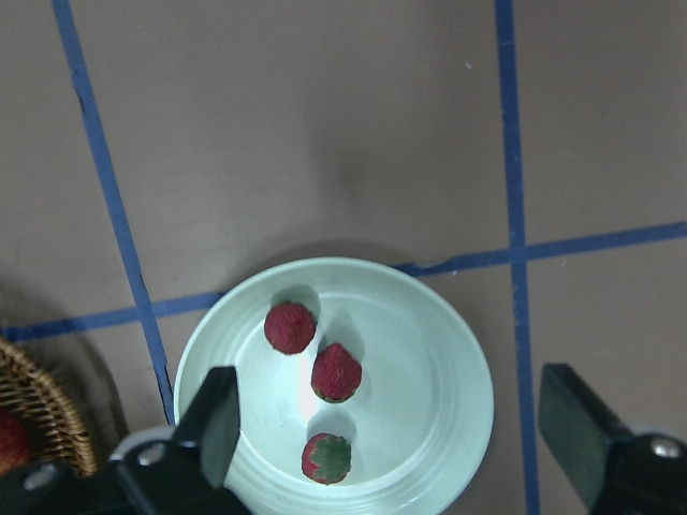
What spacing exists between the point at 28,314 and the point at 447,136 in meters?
0.283

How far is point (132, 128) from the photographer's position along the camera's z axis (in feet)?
0.951

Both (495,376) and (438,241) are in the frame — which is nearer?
(438,241)

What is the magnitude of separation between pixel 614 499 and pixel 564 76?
10.16 inches

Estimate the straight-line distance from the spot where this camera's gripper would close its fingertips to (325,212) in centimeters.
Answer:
15.9

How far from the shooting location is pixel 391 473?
33.9 centimetres

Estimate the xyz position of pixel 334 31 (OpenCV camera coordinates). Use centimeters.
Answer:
(-1.0, -12.4, 27.7)

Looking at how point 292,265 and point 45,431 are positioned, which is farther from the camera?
point 45,431

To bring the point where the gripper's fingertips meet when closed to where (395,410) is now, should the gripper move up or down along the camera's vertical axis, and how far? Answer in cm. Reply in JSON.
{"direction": "down", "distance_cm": 6.3}

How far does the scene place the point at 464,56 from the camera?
280mm

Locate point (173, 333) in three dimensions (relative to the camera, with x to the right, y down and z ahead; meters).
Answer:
(-0.114, 0.050, 0.321)

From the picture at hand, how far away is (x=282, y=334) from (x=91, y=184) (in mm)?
145

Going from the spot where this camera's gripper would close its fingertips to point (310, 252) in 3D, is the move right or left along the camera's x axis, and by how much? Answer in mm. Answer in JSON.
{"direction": "left", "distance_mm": 37}

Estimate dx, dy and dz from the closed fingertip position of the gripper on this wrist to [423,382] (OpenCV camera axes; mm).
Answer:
(34, 43, 163)

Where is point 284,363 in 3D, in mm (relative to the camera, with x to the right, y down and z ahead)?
(-43, 69, 320)

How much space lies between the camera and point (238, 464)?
331mm

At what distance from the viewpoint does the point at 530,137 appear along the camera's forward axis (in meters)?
0.291

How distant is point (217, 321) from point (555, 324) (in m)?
0.210

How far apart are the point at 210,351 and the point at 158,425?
77 millimetres

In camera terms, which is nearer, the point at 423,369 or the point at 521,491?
the point at 423,369

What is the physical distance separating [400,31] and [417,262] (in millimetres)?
133

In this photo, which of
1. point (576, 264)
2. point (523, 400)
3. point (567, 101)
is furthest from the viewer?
point (523, 400)

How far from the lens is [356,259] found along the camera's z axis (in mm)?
309

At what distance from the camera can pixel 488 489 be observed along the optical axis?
35.0cm

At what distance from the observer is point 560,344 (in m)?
0.323

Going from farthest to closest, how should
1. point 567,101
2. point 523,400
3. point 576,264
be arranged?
point 523,400 → point 576,264 → point 567,101

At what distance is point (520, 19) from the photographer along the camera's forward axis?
27.5 centimetres
